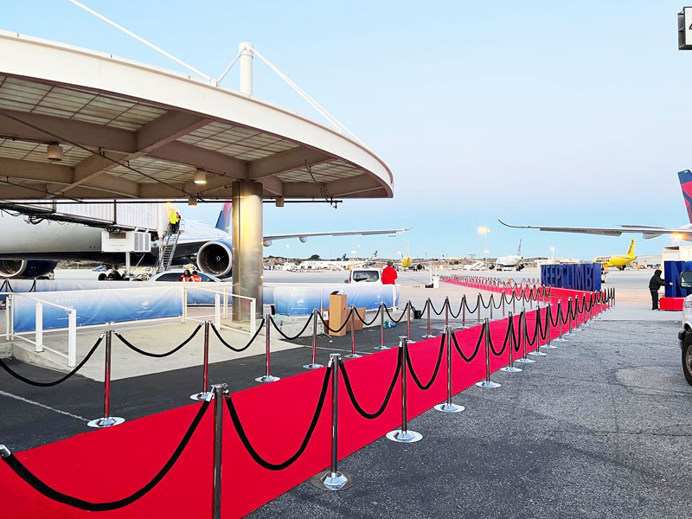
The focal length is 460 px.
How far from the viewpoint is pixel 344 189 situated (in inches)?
551

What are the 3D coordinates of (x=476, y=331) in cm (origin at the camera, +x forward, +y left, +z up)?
(1303, -367, -203)

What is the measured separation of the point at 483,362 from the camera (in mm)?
9500

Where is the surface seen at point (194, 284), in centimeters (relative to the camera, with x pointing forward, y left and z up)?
(1376, 451, -73)

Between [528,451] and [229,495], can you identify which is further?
[528,451]

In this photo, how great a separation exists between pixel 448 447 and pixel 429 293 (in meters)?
25.1

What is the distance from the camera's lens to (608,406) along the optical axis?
21.1 ft

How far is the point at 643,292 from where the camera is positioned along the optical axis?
1157 inches

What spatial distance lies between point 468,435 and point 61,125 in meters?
8.73

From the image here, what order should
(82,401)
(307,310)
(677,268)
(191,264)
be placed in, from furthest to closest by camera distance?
(191,264)
(677,268)
(307,310)
(82,401)

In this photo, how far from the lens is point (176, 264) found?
1172 inches

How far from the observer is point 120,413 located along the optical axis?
6117 millimetres

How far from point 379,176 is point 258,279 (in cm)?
450

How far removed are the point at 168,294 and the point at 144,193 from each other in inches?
171

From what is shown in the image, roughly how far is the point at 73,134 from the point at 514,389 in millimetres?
9174

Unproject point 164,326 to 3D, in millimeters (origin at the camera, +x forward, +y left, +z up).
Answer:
(12672, 4964, -1836)

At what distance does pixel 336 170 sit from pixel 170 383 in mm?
7089

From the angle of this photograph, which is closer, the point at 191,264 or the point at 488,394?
the point at 488,394

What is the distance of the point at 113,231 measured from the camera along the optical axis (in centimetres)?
2252

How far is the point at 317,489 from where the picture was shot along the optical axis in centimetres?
412

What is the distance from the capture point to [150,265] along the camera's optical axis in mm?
33469

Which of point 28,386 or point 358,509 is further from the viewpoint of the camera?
point 28,386

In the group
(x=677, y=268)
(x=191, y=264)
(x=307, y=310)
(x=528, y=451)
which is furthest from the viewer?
(x=191, y=264)
